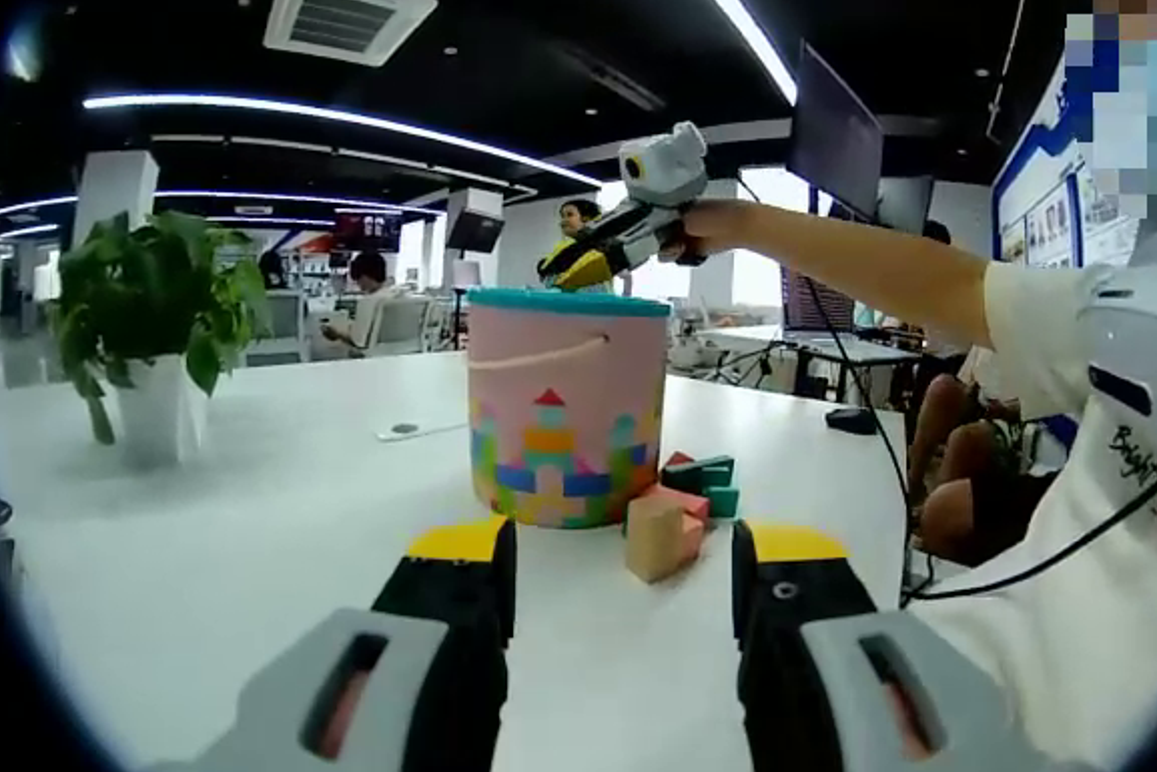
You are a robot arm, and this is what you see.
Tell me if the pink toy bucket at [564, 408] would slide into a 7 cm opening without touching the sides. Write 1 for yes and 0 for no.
0
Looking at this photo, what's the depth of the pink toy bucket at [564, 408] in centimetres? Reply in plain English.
Maybe 33.1 cm.
